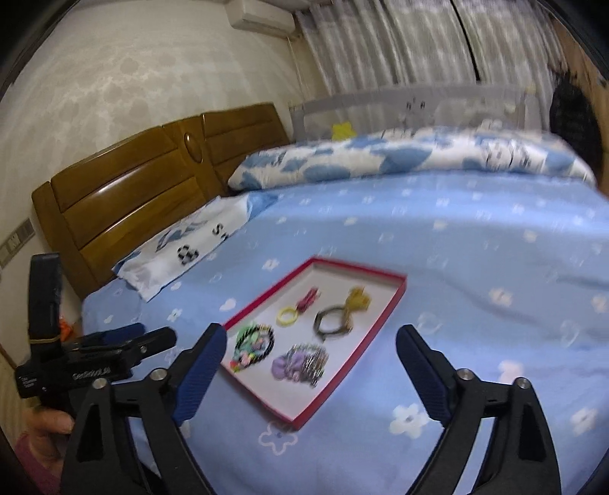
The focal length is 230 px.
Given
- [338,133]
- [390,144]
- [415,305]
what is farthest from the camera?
[338,133]

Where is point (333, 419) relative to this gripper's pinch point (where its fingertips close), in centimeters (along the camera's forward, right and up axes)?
(8.8, 2.6, -14.0)

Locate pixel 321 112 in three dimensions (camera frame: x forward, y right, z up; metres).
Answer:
(1.522, 0.097, 1.123)

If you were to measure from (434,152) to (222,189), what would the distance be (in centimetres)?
109.9

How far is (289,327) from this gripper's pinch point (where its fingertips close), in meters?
0.252

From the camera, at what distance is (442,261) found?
0.399 meters

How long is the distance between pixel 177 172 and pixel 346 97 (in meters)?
1.236

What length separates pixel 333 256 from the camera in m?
0.521

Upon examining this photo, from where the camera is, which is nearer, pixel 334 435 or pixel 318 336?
pixel 334 435

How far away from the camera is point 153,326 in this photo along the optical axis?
1.444 feet

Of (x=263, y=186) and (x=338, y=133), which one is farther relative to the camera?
(x=338, y=133)

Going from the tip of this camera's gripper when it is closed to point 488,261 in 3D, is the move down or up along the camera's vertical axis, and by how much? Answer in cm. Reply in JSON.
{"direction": "up", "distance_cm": 3.6}

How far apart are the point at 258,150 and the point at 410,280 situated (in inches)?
55.31

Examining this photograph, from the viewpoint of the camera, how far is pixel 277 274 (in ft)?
1.703

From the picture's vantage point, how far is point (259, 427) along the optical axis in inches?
8.68

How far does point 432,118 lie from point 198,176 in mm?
1493

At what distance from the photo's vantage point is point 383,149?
37.40 inches

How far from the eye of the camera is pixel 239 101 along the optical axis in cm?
133.0

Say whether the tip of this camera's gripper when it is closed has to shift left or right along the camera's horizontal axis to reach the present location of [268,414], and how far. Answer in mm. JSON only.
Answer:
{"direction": "left", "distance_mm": 49}

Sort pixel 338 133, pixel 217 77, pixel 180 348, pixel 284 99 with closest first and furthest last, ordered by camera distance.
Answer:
pixel 180 348 → pixel 217 77 → pixel 338 133 → pixel 284 99

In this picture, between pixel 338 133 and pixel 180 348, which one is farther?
pixel 338 133

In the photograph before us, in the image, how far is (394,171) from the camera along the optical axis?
0.903 m

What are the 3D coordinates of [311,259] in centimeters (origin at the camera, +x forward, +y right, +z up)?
(49.8, 0.5, 0.4)

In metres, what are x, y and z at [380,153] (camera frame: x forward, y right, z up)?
(0.937, 0.319, 0.480)

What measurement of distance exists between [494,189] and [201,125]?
1434 millimetres

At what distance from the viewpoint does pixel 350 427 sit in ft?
0.668

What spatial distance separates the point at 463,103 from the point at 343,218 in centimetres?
132.8
